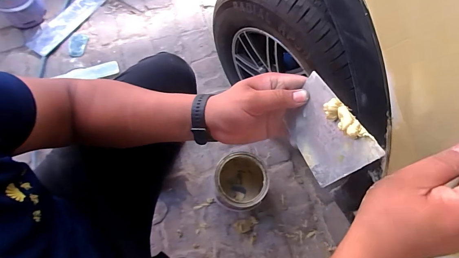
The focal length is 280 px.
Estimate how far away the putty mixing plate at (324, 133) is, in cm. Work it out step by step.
Edges: (308, 76), (381, 158)
Physical span ≈ 11.7 cm
Span in the image = √((381 − 308)² + (158 − 76)²) = 110 px
Depth = focal length × physical span / span in the image = 280 × 11.7 / 110 = 29.8 cm
